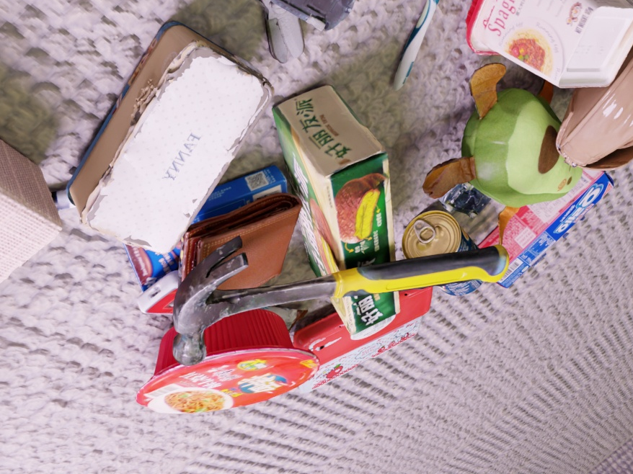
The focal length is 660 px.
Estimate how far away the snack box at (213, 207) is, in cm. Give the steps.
Opposite edges: (134, 269), (281, 171)
True span ≈ 16.9 cm
Span in the image = √((281 − 134)² + (269 − 171)²) = 177 px
Depth = focal length × true span / span in the image = 660 × 16.9 / 177 = 63.0 cm
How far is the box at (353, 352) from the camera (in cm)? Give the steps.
Opposite edges: (299, 390), (431, 288)
True span ≈ 22.5 cm
Span in the image = √((431 − 299)² + (390 − 288)²) = 167 px
Depth = focal length × true span / span in the image = 660 × 22.5 / 167 = 88.9 cm
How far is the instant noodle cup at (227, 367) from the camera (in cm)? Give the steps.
Opposite edges: (136, 398), (316, 358)
True span ≈ 19.7 cm
Span in the image = √((316 − 136)² + (398 − 358)²) = 184 px
Depth = focal length × true span / span in the image = 660 × 19.7 / 184 = 70.7 cm
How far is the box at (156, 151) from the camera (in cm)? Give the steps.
Opposite edges: (221, 47), (103, 234)
True span ≈ 17.2 cm
Span in the image = √((221 − 103)² + (234 − 47)²) = 221 px
Depth = focal length × true span / span in the image = 660 × 17.2 / 221 = 51.4 cm
